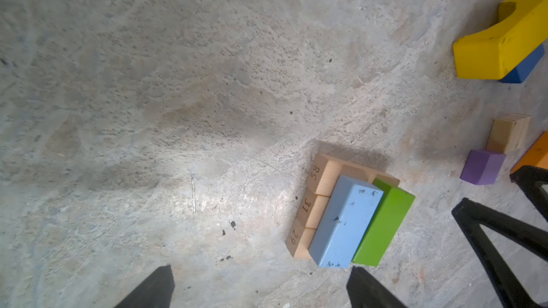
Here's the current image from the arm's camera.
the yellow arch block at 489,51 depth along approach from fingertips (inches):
3.9
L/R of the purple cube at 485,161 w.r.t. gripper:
right
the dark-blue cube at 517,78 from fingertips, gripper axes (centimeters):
right by 21.8; up by 6.0; forward by 12.4
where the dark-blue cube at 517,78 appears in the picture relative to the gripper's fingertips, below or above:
above
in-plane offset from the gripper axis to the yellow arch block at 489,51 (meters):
right by 0.159; up by 0.080
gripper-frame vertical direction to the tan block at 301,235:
down
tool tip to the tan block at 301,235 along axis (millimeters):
55
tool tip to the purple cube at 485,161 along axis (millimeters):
114
